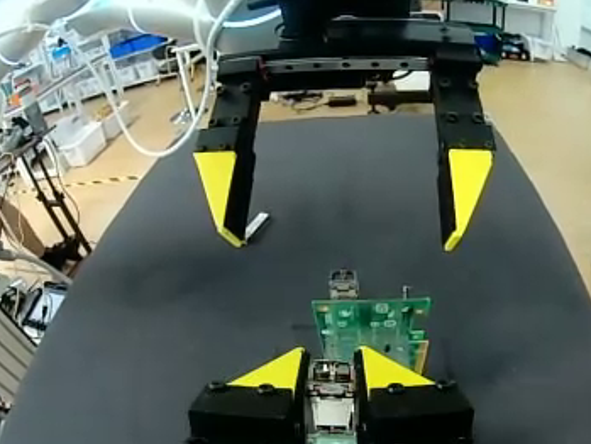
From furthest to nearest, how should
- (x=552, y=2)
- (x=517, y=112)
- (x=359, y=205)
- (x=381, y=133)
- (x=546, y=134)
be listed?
(x=552, y=2), (x=517, y=112), (x=546, y=134), (x=381, y=133), (x=359, y=205)

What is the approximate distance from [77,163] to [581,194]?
368.6cm

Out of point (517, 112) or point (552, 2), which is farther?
point (552, 2)

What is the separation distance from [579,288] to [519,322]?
0.099 m

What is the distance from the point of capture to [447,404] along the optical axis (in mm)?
71

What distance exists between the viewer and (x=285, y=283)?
39.8 centimetres

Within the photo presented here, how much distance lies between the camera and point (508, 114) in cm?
203.7

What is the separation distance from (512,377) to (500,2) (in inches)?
138.01

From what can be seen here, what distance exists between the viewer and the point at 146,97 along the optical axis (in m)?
3.808

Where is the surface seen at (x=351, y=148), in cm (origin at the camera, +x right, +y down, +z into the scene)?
(9.4, -12.6, 59.7)

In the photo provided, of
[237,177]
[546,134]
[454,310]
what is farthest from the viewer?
[546,134]

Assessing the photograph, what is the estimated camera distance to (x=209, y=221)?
1.671 ft

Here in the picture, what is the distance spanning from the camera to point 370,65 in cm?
16.8

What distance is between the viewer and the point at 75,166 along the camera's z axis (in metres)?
2.771

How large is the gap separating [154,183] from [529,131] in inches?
85.12

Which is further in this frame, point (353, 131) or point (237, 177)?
point (353, 131)

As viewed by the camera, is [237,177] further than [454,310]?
No

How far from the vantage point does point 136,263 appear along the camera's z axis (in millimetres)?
468

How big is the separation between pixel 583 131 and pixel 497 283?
2.339m

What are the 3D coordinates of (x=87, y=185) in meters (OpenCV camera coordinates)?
(-1.621, -0.275, 2.419)

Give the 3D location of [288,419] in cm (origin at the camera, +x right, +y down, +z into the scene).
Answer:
(-0.3, 4.5, 7.2)

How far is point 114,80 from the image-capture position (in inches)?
152.49

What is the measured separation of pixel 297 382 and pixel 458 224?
81 mm
